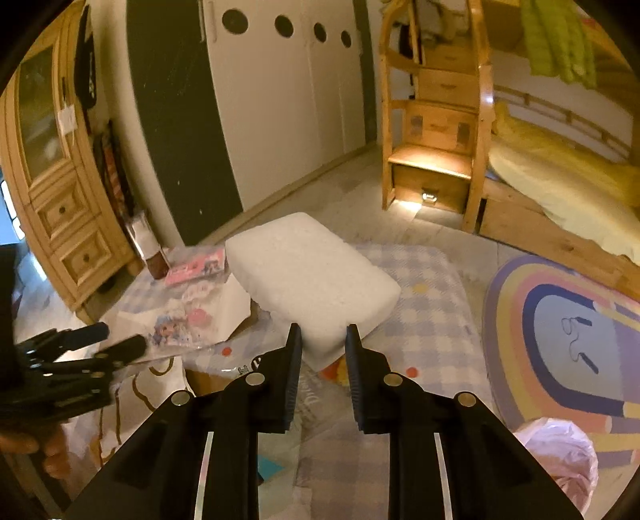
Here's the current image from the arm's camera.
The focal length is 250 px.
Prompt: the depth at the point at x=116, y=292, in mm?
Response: roughly 959 mm

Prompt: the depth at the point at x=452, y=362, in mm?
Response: roughly 177 mm

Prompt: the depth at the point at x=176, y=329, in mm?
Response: roughly 230 mm

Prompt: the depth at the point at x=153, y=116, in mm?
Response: roughly 641 mm

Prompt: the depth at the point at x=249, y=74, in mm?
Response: roughly 899 mm

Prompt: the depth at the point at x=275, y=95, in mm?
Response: roughly 1103 mm

